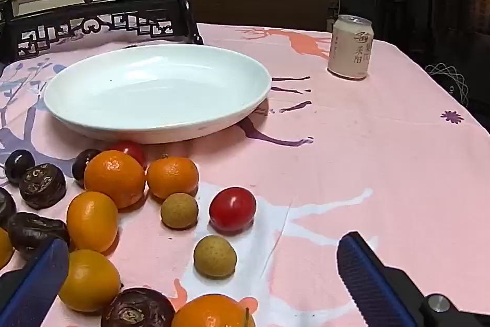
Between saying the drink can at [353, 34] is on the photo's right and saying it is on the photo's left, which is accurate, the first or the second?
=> the first
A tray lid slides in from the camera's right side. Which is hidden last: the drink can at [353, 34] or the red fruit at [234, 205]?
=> the red fruit
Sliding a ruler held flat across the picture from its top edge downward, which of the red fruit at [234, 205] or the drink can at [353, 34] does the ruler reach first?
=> the drink can
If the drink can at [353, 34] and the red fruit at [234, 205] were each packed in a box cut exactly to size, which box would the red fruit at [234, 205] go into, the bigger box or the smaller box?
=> the smaller box
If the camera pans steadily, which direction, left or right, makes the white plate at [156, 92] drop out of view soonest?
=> right
